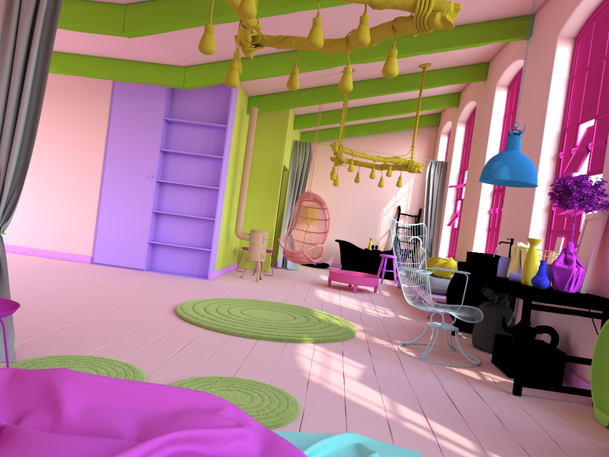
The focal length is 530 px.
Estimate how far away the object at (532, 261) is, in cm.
429.2
